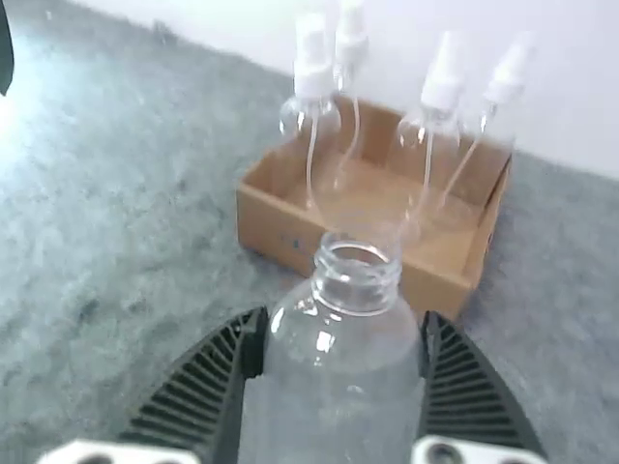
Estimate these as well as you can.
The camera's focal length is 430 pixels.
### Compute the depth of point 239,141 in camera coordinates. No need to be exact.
41 centimetres

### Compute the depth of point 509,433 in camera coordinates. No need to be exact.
8 centimetres

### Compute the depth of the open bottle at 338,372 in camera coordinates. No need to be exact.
11 centimetres

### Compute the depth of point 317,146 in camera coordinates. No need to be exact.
29 centimetres

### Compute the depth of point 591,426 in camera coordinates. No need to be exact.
24 centimetres

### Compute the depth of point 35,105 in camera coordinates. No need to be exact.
42 centimetres

